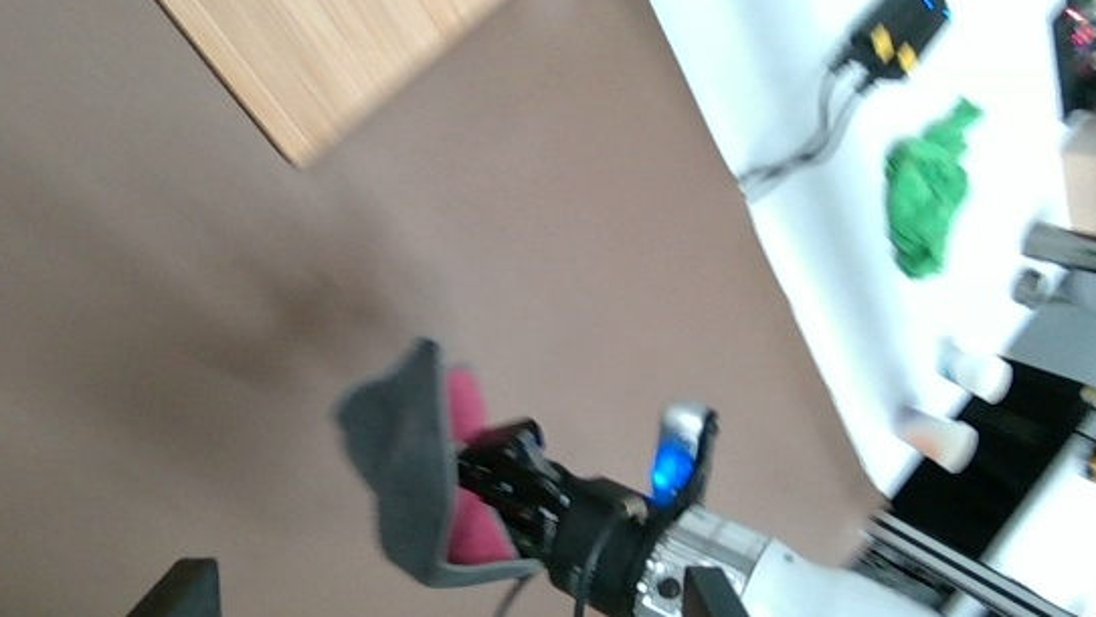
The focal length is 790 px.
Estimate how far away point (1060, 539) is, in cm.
172.8
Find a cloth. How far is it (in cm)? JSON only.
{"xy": [925, 166], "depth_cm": 101.1}
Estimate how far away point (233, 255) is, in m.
0.587
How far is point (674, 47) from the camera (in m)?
0.755
